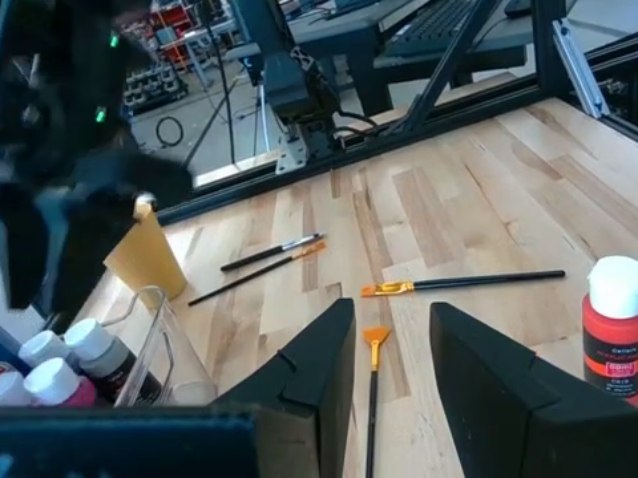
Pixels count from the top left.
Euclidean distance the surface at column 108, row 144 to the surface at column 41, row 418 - 29.7 cm
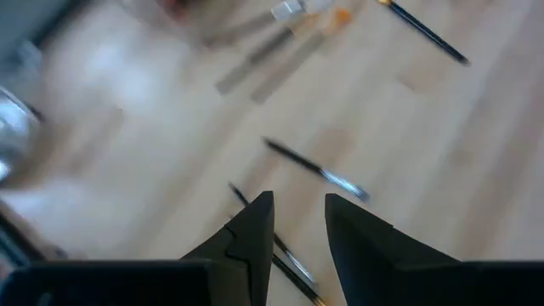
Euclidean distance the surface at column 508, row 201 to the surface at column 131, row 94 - 52.1 cm
